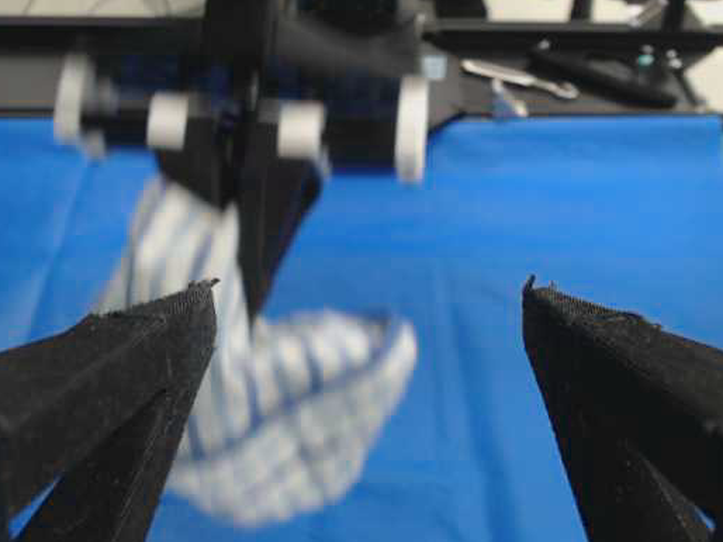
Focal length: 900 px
Measured in 3D, the distance from pixel column 502, row 127 to pixel column 34, row 273 is 38.5 cm.
Measured in 3D, the distance from pixel column 28, row 52 to pixel column 519, row 375 is 61.7 cm.
Measured in 3D, the distance from pixel column 455, row 24 to pixel column 68, row 266 is 47.9 cm.
Seen from the camera, pixel column 28, row 52 lies at a depth of 88.7 cm.
The range from the camera to pixel column 483, row 435 is 50.2 cm.
Of pixel column 502, row 127 and pixel column 68, row 266, the lower depth value goes to pixel column 68, row 266.
The camera is separated from pixel column 519, row 375 by 53.9 cm.
